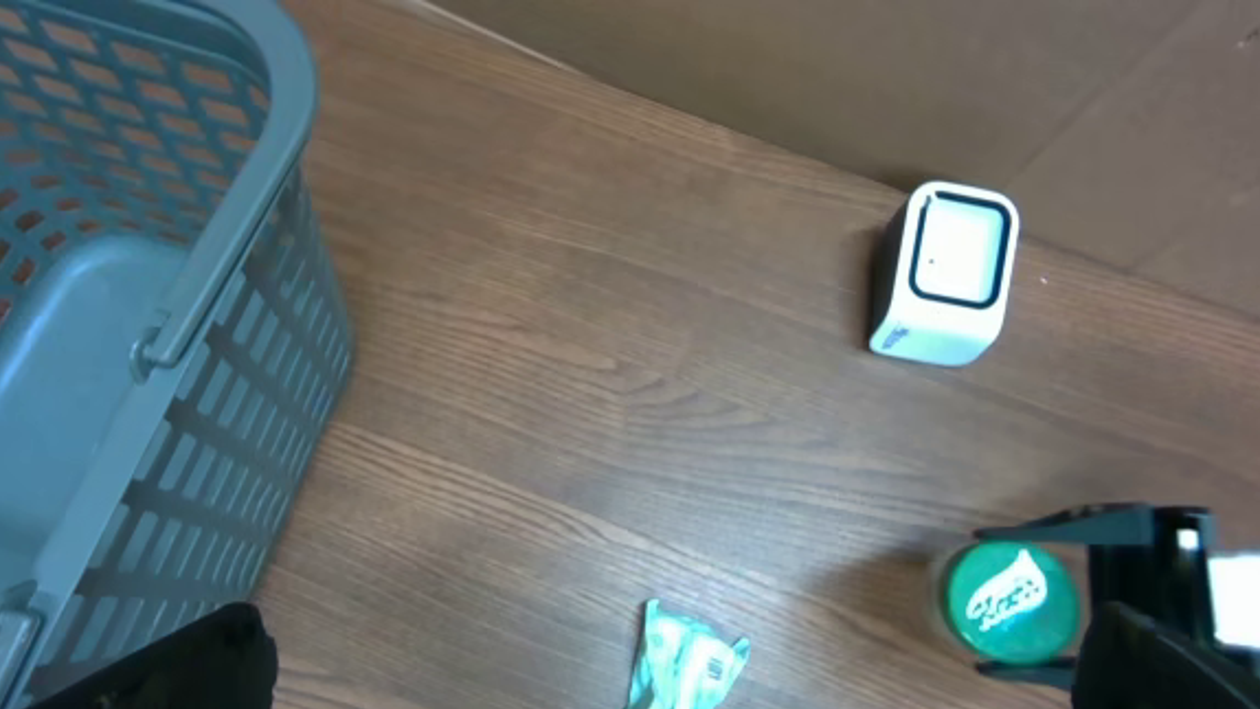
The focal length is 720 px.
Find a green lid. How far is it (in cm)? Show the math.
Pixel: (1010, 602)
Edges: (942, 602), (1078, 602)
Apparent size = 1078 - 942 = 136 px
True size ≈ 7.2 cm
Distance from the camera = focal length · true size / apparent size = 720 · 7.2 / 136 = 38.1 cm
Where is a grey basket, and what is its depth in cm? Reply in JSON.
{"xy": [128, 154], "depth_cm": 44.0}
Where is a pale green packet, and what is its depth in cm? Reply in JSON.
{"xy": [688, 668], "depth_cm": 47.6}
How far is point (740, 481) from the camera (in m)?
0.550
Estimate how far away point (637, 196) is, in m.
0.622
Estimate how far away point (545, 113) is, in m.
0.639
